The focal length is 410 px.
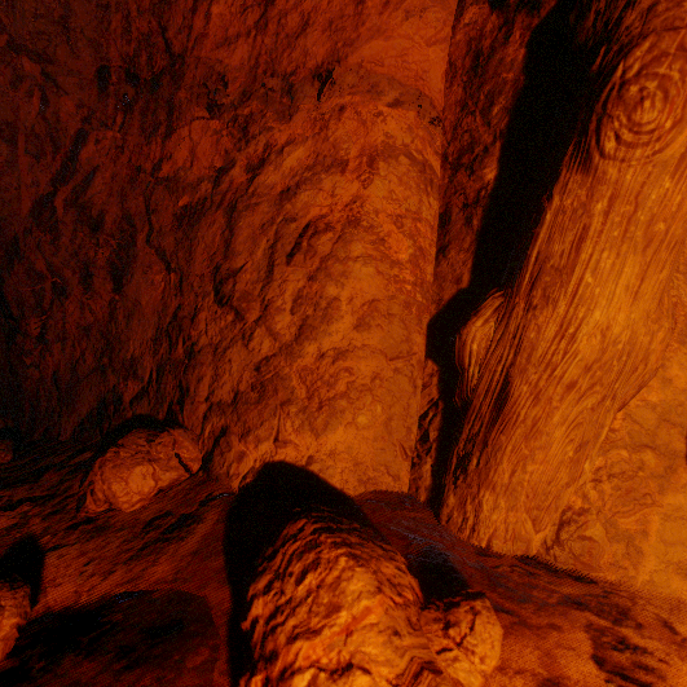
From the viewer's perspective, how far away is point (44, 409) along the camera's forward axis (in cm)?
211

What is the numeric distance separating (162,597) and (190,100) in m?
1.76

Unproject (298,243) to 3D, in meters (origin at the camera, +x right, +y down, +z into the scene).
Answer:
(-0.15, -0.33, 1.36)

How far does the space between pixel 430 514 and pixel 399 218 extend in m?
0.87

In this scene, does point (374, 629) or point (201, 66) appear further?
point (201, 66)

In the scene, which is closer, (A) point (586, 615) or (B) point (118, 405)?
(A) point (586, 615)

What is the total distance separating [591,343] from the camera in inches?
34.2

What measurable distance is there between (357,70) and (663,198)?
103 centimetres

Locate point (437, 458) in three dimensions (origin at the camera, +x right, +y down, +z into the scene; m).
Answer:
(0.26, 0.31, 1.16)

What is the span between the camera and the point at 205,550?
3.37ft

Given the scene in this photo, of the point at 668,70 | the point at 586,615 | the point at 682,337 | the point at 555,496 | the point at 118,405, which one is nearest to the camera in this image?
the point at 668,70

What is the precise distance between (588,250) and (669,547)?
686 mm

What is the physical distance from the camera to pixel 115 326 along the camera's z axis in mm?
1880

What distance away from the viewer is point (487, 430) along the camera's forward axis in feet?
3.25

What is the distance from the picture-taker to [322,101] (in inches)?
56.1

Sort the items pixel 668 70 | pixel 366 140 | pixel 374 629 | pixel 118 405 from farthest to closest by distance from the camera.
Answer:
pixel 118 405, pixel 366 140, pixel 668 70, pixel 374 629

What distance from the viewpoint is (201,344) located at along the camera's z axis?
1459mm

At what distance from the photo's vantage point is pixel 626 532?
97cm

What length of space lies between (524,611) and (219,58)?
201 centimetres

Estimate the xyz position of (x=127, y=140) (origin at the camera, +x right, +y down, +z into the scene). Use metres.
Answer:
(-1.01, -0.95, 1.86)

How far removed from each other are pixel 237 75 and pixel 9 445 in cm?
193

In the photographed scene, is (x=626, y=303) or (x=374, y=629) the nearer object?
(x=374, y=629)

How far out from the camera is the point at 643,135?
78cm
